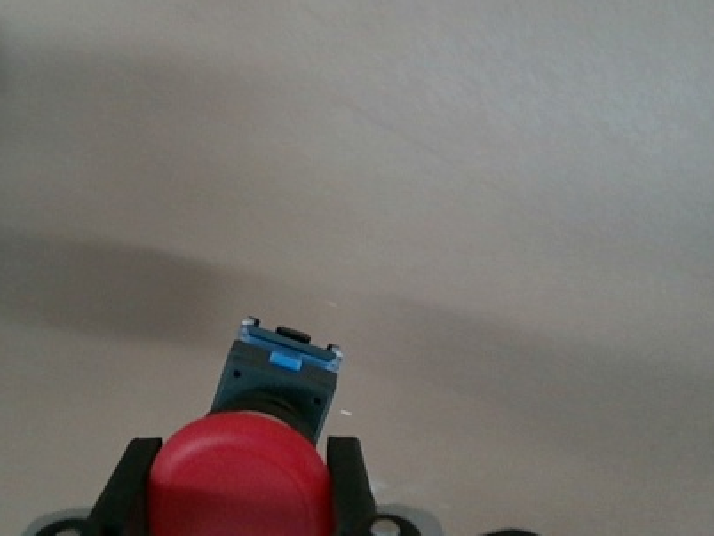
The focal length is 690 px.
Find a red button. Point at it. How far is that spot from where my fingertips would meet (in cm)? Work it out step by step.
Where the fingertips would meet: at (244, 477), depth ~ 16.4 cm
Red button: at (240, 520), depth ~ 13.5 cm
Forward = object depth - fingertip depth = 13.5 - 16.4 = -2.9 cm
Right of the fingertips ~ 0.1 cm
Down from the fingertips ~ -0.2 cm
Straight-line distance = sqrt(forward**2 + right**2 + down**2) = sqrt((-2.9)**2 + 0.1**2 + (-0.2)**2) = 2.9 cm
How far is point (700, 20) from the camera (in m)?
0.26
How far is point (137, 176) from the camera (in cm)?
27.5
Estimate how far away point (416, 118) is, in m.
0.27
